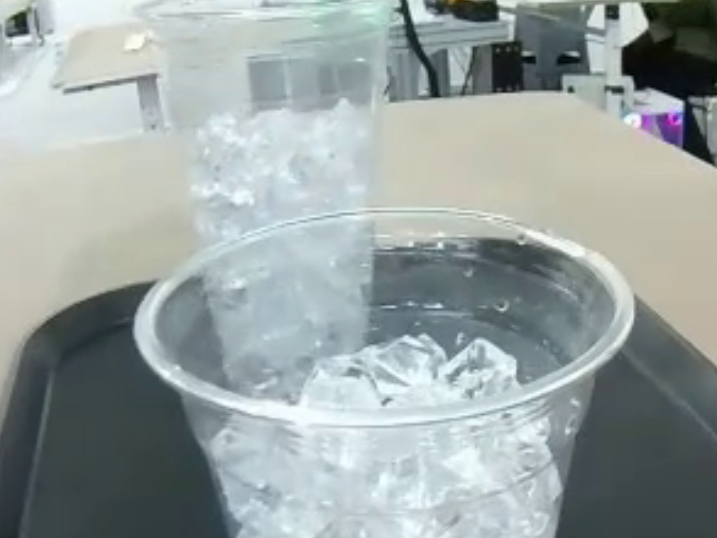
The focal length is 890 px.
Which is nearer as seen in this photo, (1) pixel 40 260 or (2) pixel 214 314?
(2) pixel 214 314

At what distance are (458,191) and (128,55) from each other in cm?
188.0

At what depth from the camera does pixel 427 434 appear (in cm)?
13.6

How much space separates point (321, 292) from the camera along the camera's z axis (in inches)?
7.74

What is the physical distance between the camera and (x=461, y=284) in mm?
199

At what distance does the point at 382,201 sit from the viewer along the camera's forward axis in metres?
0.542

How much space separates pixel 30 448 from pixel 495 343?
0.197m

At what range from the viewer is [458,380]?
19.1 cm

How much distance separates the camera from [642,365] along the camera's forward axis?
13.49 inches

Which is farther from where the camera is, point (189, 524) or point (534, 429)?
point (189, 524)

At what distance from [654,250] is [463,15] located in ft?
6.502

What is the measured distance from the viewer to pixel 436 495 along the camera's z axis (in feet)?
0.469

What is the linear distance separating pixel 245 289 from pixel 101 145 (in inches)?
23.01

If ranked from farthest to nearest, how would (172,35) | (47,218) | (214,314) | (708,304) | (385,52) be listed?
(47,218), (708,304), (385,52), (172,35), (214,314)

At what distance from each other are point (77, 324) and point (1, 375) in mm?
43

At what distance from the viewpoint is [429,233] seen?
0.200m

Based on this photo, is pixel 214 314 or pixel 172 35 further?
pixel 172 35

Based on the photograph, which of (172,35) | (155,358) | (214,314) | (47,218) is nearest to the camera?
(155,358)

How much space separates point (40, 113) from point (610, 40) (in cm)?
231.5

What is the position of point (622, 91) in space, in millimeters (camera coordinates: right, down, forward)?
(768, -521, 2473)

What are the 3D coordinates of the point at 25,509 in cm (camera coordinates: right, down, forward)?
(-11.3, 8.1, 28.0)

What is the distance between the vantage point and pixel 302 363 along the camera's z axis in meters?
0.195

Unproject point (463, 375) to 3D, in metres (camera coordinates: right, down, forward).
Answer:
(0.023, 0.023, 0.192)
